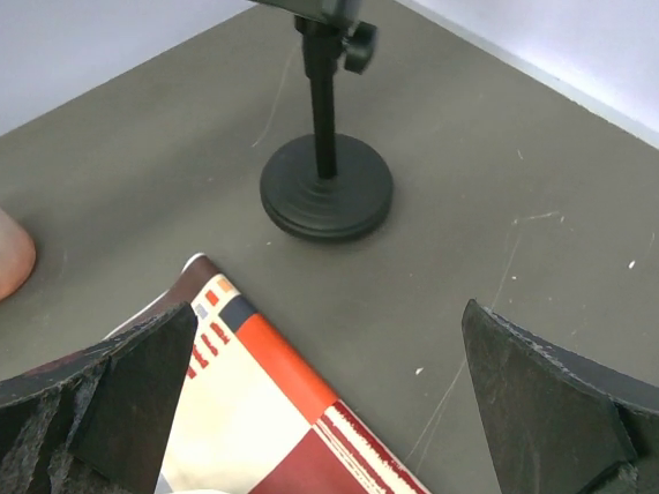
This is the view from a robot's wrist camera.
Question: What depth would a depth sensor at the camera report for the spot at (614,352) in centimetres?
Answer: roughly 30.7cm

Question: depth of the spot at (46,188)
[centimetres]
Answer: roughly 47.8cm

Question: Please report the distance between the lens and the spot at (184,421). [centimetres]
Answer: roughly 32.2cm

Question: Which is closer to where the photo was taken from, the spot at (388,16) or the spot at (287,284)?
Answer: the spot at (287,284)

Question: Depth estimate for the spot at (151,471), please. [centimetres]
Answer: roughly 11.7cm

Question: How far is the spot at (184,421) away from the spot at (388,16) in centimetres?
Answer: roughly 51.1cm

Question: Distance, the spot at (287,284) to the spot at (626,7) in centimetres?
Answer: roughly 37.9cm

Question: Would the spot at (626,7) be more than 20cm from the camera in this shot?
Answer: yes

